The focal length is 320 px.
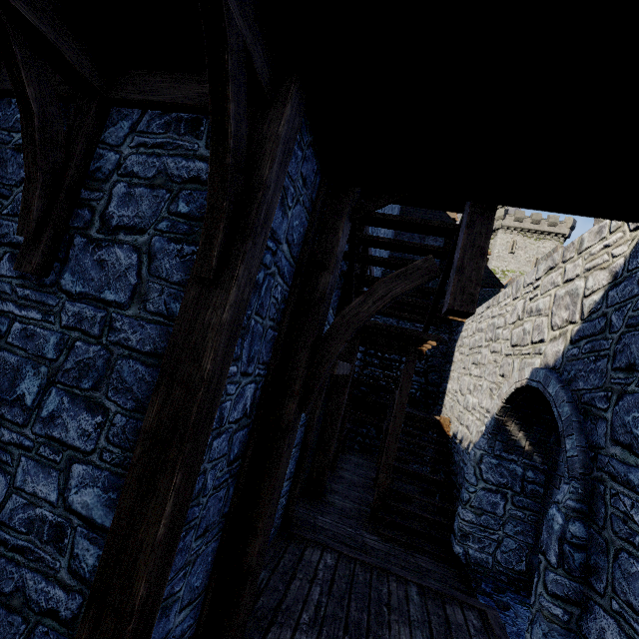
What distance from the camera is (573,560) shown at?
321cm

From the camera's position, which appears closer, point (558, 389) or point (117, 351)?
point (117, 351)

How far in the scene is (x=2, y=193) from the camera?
8.93 ft

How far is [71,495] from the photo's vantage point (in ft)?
6.97

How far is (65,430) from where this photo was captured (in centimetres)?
222

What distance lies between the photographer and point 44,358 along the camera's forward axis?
2352 millimetres

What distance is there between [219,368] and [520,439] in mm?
6497

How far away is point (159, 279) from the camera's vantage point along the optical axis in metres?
2.27

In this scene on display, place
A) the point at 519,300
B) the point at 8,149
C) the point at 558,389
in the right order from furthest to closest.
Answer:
the point at 519,300 > the point at 558,389 > the point at 8,149

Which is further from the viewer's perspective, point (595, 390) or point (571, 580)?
point (595, 390)

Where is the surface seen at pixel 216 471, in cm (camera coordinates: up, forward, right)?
(-117, 245, -79)

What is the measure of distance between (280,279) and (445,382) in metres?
11.2

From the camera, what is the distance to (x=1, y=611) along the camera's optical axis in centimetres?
209

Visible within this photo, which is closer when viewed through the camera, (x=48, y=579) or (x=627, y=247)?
(x=48, y=579)

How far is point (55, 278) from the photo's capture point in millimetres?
2457

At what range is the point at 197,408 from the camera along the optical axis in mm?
1907

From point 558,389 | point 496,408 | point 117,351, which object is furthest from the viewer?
point 496,408

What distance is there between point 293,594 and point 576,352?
492 cm

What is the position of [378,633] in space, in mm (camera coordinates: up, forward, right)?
(-3916, 3984, 741)

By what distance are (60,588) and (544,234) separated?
65444mm

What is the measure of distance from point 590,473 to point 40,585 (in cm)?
488

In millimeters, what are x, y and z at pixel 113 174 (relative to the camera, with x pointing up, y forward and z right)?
(1143, 2514, -1622)

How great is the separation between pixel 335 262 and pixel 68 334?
2.36 metres
